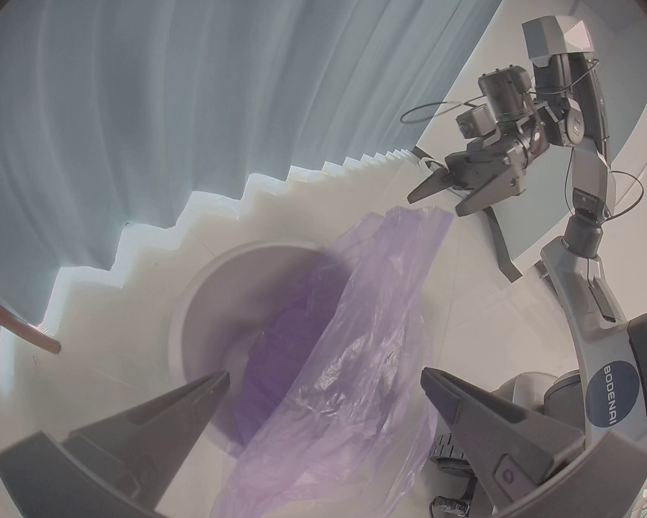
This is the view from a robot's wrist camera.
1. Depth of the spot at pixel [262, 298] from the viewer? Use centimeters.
25.6 cm
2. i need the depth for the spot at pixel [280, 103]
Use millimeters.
489 mm
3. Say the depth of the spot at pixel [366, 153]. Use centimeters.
114.4 cm
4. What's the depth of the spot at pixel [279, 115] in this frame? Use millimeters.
515 mm
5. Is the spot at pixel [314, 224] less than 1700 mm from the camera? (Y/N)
Y
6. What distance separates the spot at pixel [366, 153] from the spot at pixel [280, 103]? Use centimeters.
78.1 cm
